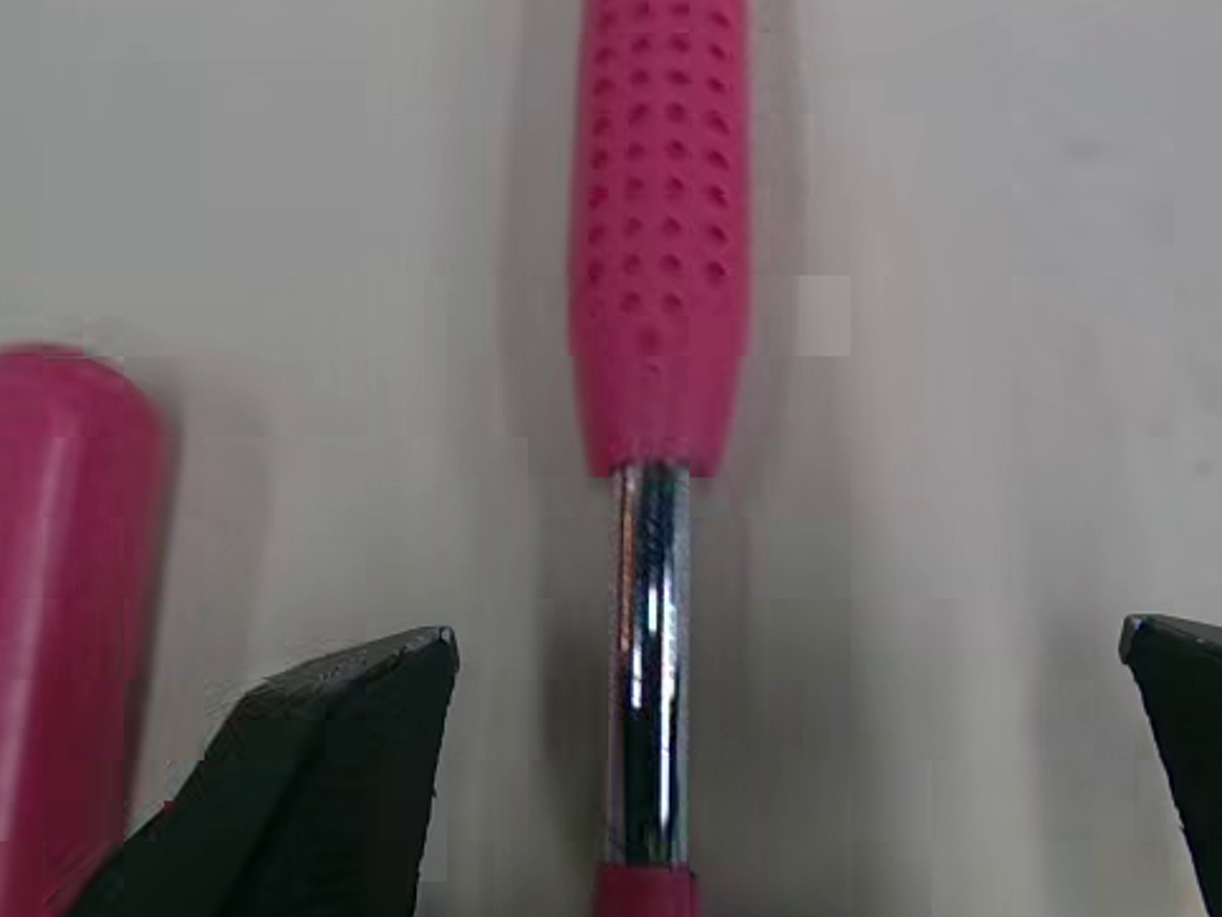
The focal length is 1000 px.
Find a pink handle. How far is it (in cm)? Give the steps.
Location: (665, 165)
Edge pixels: (574, 213), (746, 213)
Apparent size = 746 - 574 = 172 px
Real size ~ 2.0 cm
Depth = focal length * real size / apparent size = 1000 * 2.0 / 172 = 11.6 cm
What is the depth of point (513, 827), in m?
0.112
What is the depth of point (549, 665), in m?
0.115
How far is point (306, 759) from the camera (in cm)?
6.8
